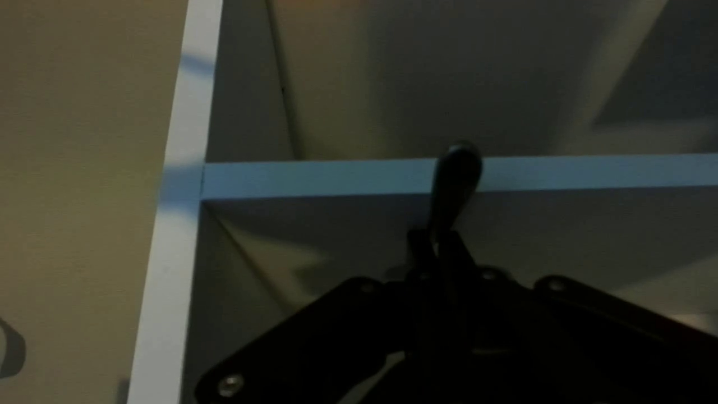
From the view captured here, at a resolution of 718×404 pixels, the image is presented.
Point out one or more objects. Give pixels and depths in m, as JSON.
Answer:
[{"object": "dark utensil", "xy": [457, 168], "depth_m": 0.105}, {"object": "top shelf", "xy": [314, 178], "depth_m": 0.132}]

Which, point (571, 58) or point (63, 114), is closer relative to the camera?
point (571, 58)

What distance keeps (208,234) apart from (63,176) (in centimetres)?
44.9

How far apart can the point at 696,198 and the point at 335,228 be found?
0.129m

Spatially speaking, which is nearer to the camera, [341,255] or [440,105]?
[341,255]

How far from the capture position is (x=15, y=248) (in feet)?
1.527

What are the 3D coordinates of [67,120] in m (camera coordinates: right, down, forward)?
(-0.338, -0.096, 0.474)

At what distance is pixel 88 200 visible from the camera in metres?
0.470

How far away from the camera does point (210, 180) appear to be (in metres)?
0.131

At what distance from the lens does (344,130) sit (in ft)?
1.383

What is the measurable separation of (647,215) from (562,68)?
0.242 m

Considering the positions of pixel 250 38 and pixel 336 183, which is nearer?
pixel 336 183

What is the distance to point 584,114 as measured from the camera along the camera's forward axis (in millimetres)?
423

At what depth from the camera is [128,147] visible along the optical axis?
18.67 inches

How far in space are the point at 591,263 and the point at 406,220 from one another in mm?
112

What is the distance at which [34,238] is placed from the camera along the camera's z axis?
46.6 cm

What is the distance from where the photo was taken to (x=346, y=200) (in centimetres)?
13.4

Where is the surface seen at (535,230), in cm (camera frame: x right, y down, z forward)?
(6.9, 1.0, 16.2)
